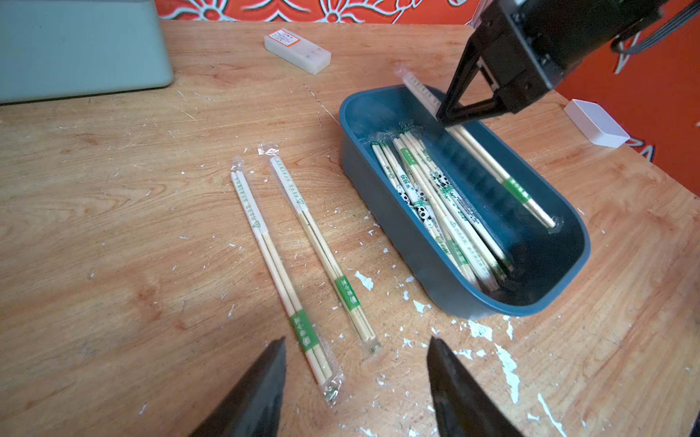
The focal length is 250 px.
Input: gap between jaw tips and the small white block at (295, 49)?
Output: 41.6 centimeters
